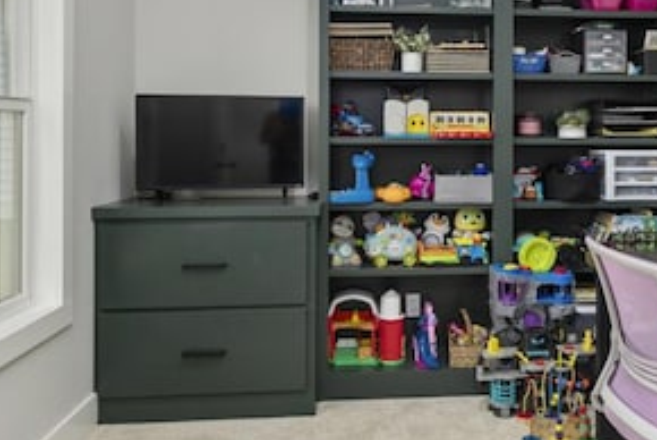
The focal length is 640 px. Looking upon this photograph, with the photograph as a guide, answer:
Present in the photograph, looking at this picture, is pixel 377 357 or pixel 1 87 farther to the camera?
pixel 377 357

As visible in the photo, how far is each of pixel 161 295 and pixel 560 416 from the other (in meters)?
1.76

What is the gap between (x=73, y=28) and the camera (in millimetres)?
2630

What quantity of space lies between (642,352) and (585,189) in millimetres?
1417

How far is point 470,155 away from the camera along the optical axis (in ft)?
10.9

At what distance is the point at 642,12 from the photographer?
2.83 meters

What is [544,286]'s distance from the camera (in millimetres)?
2918

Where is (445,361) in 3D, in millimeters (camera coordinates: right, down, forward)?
(581, 668, 3113)

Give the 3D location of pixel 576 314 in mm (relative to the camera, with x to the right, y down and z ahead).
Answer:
(1150, 431, 2858)

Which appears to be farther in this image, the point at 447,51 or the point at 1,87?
the point at 447,51

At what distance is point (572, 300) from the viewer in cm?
287

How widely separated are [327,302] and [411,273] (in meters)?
0.41

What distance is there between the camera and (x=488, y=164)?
321cm

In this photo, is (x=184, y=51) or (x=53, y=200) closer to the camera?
(x=53, y=200)

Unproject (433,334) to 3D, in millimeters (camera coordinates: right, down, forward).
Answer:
(529, 542, 3125)

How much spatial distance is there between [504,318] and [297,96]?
148 centimetres

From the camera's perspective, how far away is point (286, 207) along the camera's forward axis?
286 centimetres

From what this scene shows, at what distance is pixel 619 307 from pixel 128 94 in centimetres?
250

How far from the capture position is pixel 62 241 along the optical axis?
2.66 meters

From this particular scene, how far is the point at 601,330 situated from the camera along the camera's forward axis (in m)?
2.47

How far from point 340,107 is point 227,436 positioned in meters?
1.53
